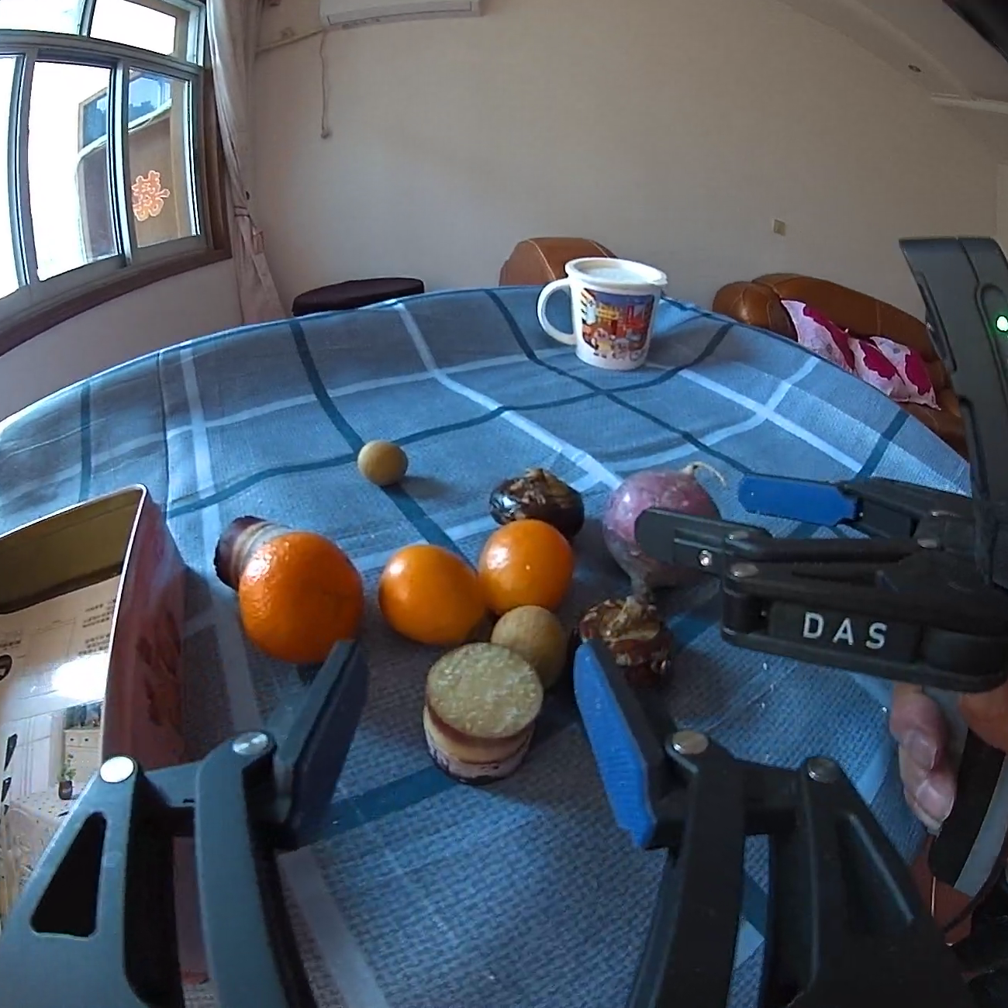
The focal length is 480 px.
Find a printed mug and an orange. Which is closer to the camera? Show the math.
Printed mug: at (614, 295), depth ≈ 37.4 cm
Orange: at (429, 589), depth ≈ 16.3 cm
Compare the depths: 16.3 < 37.4
Closer to the camera: orange
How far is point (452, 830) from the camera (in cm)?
11.7
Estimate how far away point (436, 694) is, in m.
0.126
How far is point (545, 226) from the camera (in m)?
2.038
